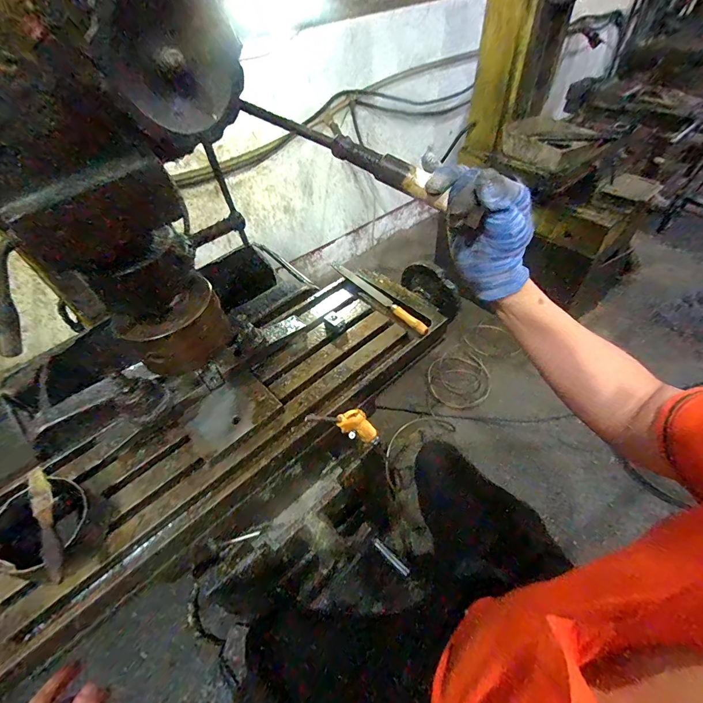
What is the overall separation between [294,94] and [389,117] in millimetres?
520

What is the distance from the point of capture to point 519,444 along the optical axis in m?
1.413

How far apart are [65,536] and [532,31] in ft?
5.815

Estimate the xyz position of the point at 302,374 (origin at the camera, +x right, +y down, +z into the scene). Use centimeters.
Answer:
(-8.1, 3.9, 58.3)

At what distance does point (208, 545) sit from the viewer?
480 millimetres

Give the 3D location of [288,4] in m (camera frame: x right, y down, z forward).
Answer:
(-0.275, -1.530, 1.550)

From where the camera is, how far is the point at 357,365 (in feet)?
1.924

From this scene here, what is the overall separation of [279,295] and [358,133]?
1.616m

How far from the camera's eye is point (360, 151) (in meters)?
0.344

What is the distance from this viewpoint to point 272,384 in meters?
0.577

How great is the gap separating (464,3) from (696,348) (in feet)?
6.855

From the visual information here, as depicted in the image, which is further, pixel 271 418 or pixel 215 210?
pixel 215 210

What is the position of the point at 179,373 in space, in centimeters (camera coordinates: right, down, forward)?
(-25.5, 3.3, 52.1)

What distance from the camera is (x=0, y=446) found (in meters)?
1.131

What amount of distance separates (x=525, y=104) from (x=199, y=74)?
151.0 centimetres

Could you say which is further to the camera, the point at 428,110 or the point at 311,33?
the point at 428,110

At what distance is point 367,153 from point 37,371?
2.174ft

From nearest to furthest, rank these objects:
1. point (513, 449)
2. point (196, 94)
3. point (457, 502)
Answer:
point (196, 94) < point (457, 502) < point (513, 449)

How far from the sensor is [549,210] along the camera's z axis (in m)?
1.229

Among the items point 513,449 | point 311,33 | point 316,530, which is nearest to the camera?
point 316,530

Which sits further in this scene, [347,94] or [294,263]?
[294,263]

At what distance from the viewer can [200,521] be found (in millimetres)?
471

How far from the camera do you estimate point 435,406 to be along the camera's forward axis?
1.560m
